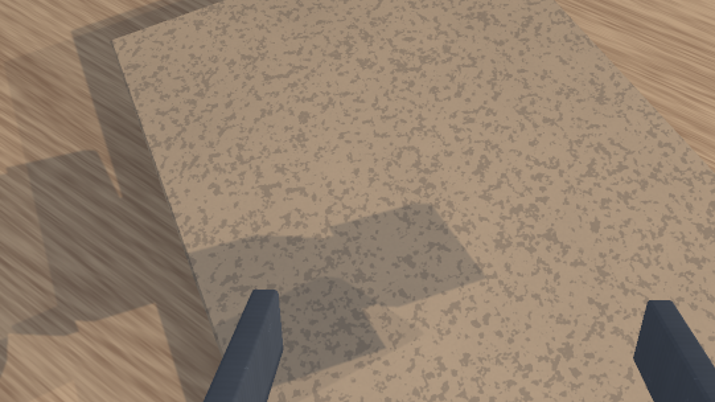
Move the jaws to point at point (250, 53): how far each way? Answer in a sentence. The in-plane displacement between the gripper axis and point (250, 53) amounts to 62 millimetres to the left and 29 millimetres up.
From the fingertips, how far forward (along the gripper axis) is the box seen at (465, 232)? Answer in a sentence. The box lies ahead of the gripper tips, along the gripper axis, by 44 millimetres.
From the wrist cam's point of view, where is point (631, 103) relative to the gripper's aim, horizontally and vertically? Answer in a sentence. To point right at point (631, 103), I need to shift 56 millimetres to the right and 17 millimetres up.
